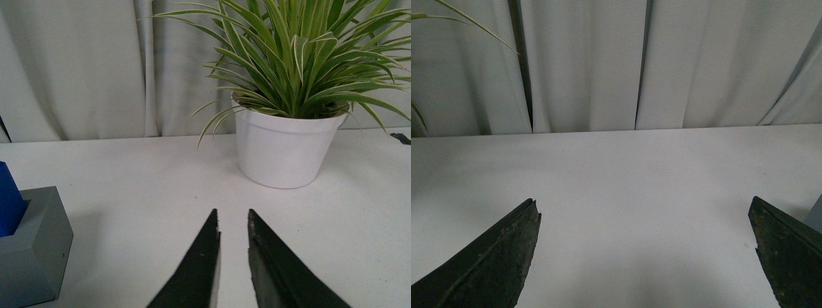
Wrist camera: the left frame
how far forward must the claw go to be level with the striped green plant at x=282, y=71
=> approximately 28.6 centimeters
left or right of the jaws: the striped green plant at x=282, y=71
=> right
